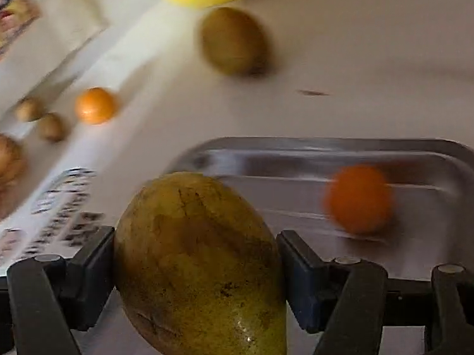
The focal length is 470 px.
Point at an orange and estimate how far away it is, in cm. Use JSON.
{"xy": [358, 199], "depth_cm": 20.6}
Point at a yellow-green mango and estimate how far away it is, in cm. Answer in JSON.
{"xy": [202, 268], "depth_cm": 11.1}
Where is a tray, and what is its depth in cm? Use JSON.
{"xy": [445, 153], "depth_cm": 20.7}
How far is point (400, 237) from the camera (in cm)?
20.3
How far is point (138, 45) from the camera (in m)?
0.51
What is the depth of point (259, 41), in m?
0.34
